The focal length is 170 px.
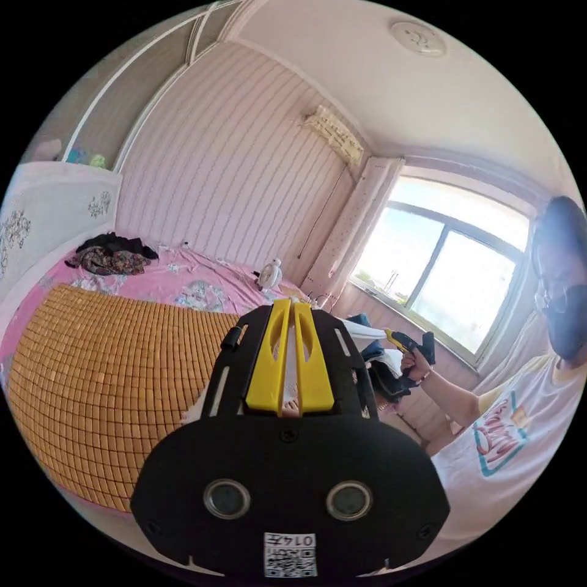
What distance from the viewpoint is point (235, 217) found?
1633 millimetres

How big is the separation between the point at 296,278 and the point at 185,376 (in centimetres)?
215.4

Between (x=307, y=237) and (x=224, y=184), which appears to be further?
(x=307, y=237)

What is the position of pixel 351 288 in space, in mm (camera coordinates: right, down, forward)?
(716, -130, 2103)

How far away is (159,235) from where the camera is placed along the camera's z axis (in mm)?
1296

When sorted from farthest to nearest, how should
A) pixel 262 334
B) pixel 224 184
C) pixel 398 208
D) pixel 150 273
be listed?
pixel 398 208
pixel 224 184
pixel 150 273
pixel 262 334

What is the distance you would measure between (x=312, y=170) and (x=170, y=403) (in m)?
2.35

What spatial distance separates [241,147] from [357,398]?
1985 mm

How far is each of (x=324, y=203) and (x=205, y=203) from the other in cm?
147.7

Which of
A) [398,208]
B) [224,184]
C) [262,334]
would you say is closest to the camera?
[262,334]

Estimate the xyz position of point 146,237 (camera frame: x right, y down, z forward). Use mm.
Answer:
(-1424, -592, 1222)

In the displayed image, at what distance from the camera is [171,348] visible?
1.692 ft

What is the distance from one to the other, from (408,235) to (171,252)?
2.57 metres

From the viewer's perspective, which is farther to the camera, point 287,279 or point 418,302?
point 287,279

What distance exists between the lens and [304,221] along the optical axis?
6.813ft

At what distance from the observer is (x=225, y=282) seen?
126.1 centimetres

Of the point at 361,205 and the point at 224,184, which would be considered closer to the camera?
the point at 224,184

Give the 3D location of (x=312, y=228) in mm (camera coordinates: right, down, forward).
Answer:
(236, -947, 2188)

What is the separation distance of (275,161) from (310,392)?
2.07 metres

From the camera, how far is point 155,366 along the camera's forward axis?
0.42m

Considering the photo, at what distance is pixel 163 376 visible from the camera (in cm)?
40.8

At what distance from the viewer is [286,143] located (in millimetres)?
1403

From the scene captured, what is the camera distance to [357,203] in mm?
2055
